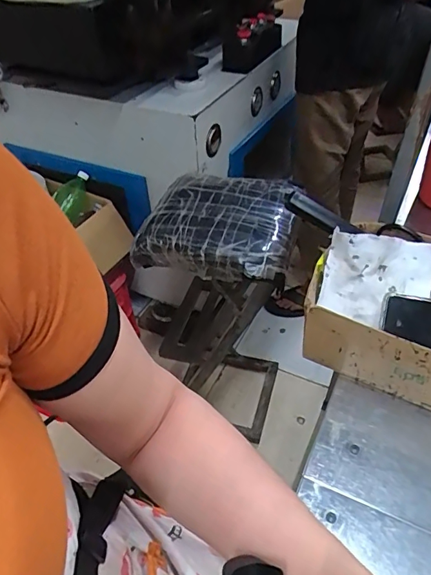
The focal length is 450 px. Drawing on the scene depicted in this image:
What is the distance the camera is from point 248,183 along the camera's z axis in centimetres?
97.1

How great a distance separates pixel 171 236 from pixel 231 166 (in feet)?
1.555

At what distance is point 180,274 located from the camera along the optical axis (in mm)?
1289

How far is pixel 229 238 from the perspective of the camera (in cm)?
84.1

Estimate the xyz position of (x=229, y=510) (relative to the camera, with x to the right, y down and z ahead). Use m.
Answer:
(0.009, 0.139, 0.283)

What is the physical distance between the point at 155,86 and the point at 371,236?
758 millimetres

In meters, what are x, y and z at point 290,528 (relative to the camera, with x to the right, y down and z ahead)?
(0.043, 0.138, 0.259)

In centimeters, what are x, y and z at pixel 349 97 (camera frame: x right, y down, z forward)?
(36.3, -51.5, 122.4)

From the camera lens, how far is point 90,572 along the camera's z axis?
31.7 cm

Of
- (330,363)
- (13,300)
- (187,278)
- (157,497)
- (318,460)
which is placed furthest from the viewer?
(187,278)

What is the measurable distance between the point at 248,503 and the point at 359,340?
0.964ft

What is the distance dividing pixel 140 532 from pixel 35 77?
1.151 metres

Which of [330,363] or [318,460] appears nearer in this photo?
[318,460]

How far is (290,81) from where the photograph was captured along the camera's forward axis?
4.445 ft

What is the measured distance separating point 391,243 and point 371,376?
0.567 feet

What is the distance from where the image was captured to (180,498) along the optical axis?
0.309 meters

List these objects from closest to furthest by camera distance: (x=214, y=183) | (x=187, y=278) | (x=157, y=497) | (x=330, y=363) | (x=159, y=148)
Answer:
(x=157, y=497) → (x=330, y=363) → (x=214, y=183) → (x=159, y=148) → (x=187, y=278)

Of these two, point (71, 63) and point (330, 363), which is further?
point (71, 63)

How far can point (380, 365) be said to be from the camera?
53.0 centimetres

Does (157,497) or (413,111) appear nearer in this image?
(157,497)

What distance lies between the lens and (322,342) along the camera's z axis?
0.562 metres

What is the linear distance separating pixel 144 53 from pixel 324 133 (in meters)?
0.554

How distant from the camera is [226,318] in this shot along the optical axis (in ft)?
4.203
